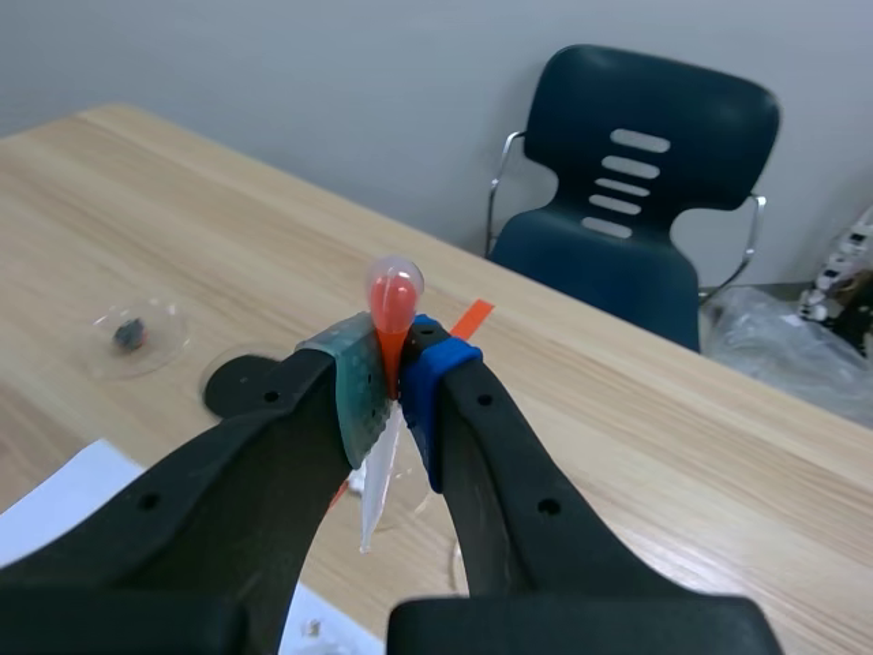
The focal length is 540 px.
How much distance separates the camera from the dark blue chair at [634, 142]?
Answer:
about 103.3 cm
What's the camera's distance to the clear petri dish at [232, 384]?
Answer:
about 45.9 cm
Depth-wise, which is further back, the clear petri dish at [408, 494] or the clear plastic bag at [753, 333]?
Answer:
the clear plastic bag
